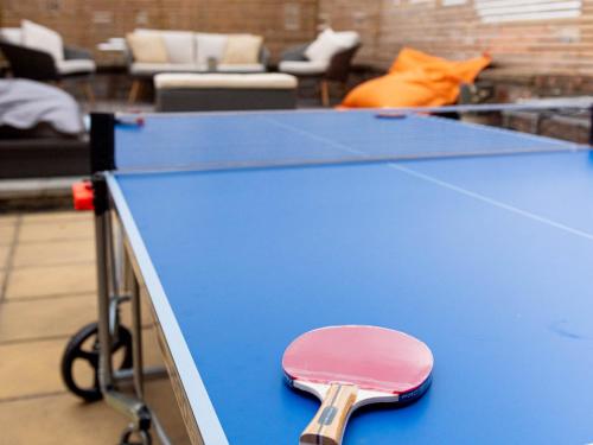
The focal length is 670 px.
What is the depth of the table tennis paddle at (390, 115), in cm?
300.4
